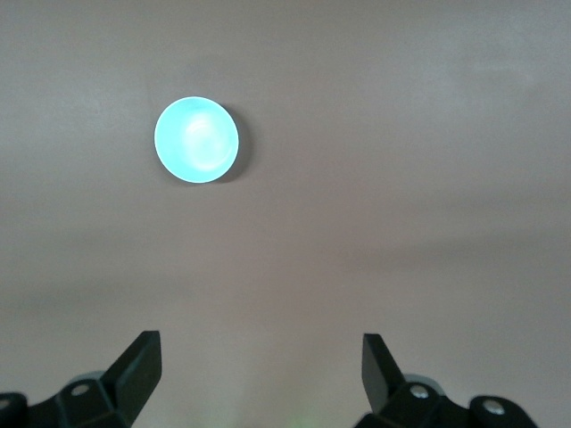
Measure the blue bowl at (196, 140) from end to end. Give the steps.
Physical size ≈ 12.3 cm
Edge pixels: (197, 96), (197, 183)
Size in pixels = 183 − 96 = 87 px
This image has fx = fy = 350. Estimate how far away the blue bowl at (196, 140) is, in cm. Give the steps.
Distance = focal length × physical size / size in pixels = 350 × 12.3 / 87 = 49.5 cm
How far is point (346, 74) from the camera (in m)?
0.506
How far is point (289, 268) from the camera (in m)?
0.577
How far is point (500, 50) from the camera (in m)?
0.495
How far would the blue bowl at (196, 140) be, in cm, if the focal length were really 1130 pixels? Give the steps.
Distance = focal length × physical size / size in pixels = 1130 × 12.3 / 87 = 159.8 cm
